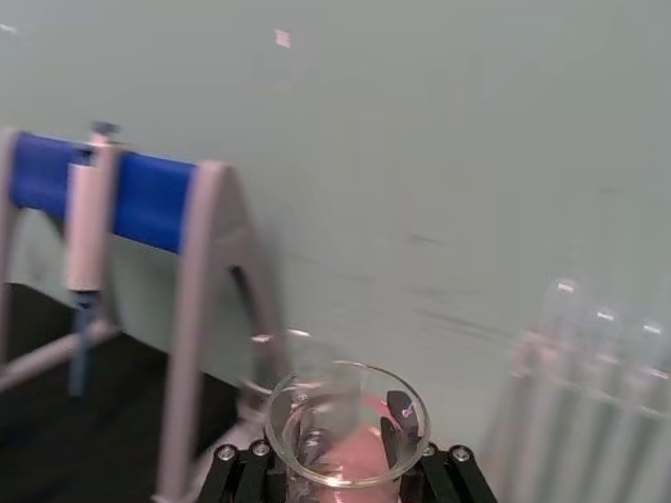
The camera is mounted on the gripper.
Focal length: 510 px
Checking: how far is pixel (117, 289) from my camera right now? About 0.635 m.
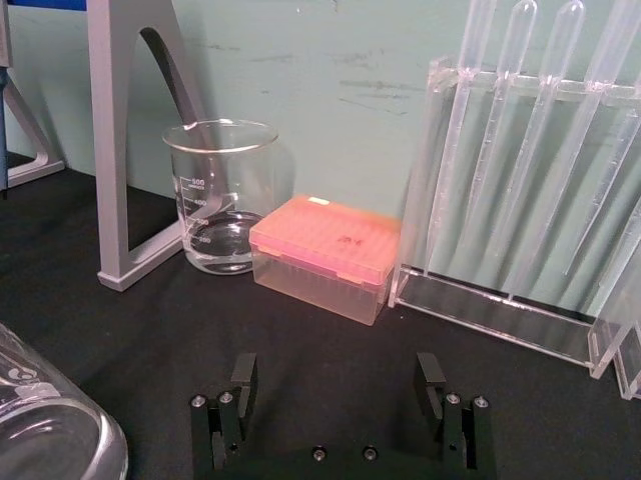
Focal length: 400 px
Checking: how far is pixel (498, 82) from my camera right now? About 0.248 m.
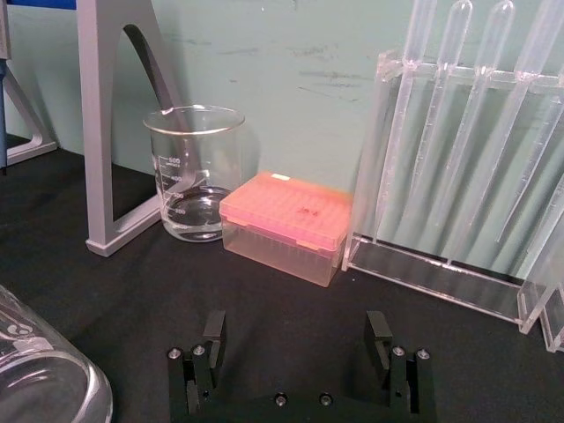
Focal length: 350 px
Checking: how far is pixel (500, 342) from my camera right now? About 0.259 m.
